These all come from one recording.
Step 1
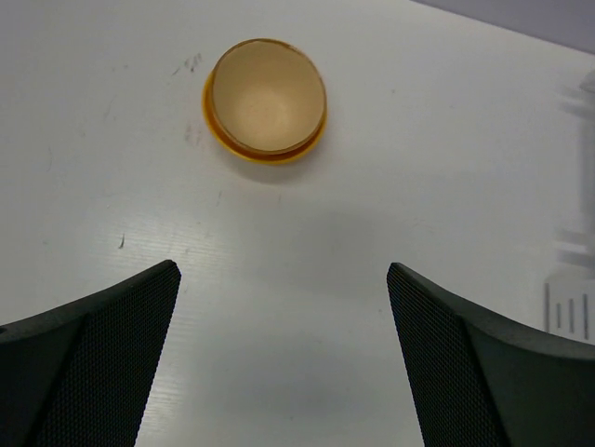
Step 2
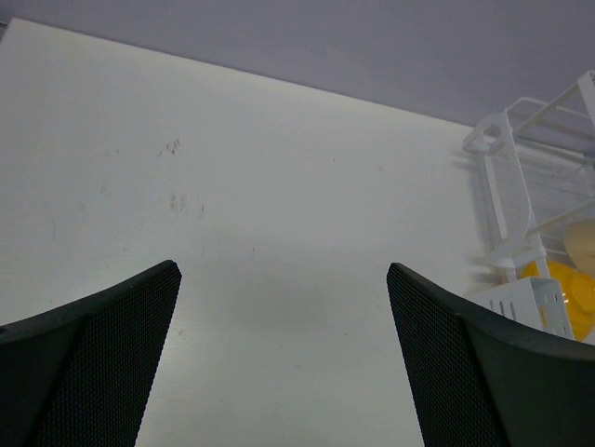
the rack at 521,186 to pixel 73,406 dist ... 58.6 centimetres.
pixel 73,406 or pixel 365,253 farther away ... Pixel 365,253.
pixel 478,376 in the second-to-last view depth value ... 7.5 centimetres.
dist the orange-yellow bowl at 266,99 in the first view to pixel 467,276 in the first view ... 30.7 centimetres.
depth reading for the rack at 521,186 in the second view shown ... 52.0 centimetres.
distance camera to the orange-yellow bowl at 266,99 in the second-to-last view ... 39.4 centimetres.
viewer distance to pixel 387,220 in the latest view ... 56.7 centimetres.
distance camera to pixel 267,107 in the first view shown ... 39.4 centimetres.
